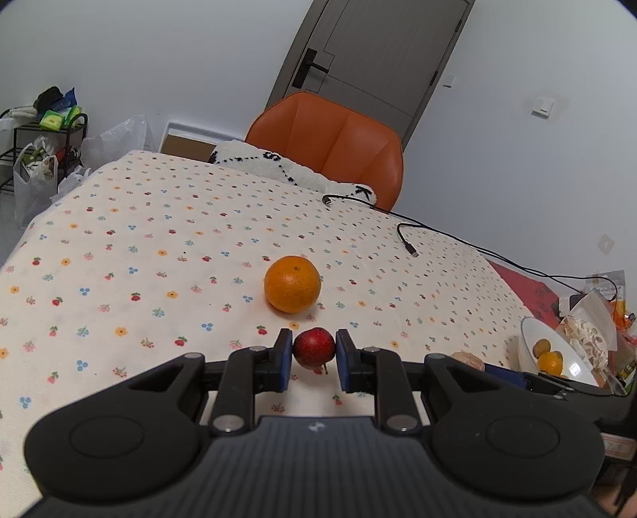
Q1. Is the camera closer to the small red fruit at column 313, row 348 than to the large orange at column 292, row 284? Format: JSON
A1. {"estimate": true}

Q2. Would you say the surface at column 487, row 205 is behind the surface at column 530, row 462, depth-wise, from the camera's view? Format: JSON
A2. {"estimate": true}

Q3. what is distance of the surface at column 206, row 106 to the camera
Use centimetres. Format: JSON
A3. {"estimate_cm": 134.5}

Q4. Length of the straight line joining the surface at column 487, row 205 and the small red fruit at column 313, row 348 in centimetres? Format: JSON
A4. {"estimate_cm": 127.0}

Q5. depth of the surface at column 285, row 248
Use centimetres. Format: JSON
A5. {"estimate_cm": 29.6}

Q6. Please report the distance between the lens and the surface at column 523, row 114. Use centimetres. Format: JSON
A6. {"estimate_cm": 93.9}

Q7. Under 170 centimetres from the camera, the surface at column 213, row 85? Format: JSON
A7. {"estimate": true}

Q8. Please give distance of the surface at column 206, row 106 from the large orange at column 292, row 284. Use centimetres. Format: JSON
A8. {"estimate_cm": 154.5}

